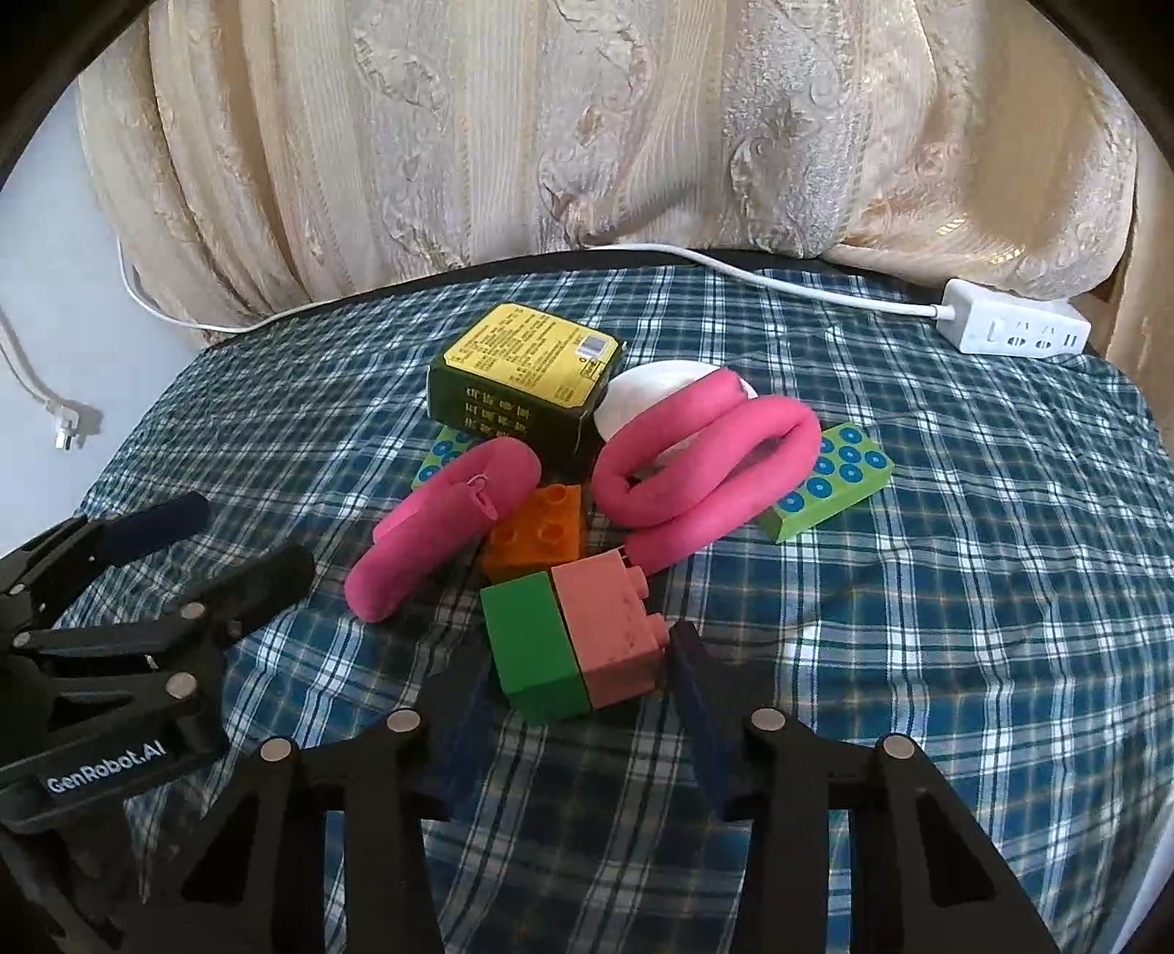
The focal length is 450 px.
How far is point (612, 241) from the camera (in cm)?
34.2
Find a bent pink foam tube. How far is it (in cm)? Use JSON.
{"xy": [704, 470], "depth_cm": 13.4}
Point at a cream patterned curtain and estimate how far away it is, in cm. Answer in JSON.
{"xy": [587, 133], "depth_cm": 25.3}
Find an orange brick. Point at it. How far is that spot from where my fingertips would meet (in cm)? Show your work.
Where the fingertips would meet: at (594, 642), depth ≈ 12.9 cm
Orange brick: at (538, 532), depth ≈ 14.3 cm
Forward = object depth - fingertip depth = 14.3 - 12.9 = 1.4 cm
Right of the fingertips ≈ -1.8 cm
Down from the fingertips ≈ -3.2 cm
Total distance = √(forward² + right² + down²) = √(1.4² + (-1.8)² + (-3.2)²) = 3.9 cm
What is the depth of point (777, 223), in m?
0.258
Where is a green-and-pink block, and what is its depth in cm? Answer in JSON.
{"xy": [576, 636], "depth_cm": 10.6}
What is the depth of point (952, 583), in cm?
12.5
